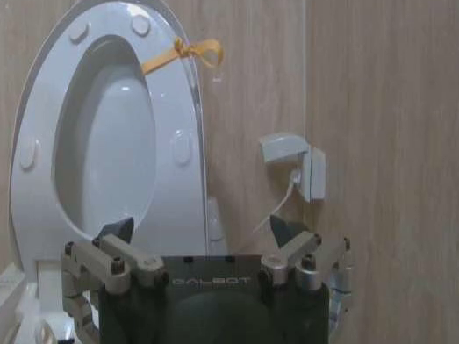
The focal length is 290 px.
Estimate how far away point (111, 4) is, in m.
0.580
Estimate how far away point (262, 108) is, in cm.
85.7
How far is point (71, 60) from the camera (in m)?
0.569
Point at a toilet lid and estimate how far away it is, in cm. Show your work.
Pixel: (108, 142)
Opposite edges: (14, 133), (201, 123)
Size in the image = √((201 - 14)² + (133 - 123)²) = 187 px
True size ≈ 37.2 cm
Distance from the camera = focal length × true size / size in the image = 290 × 37.2 / 187 = 57.7 cm
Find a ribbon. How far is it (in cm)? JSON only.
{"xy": [194, 50], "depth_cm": 54.8}
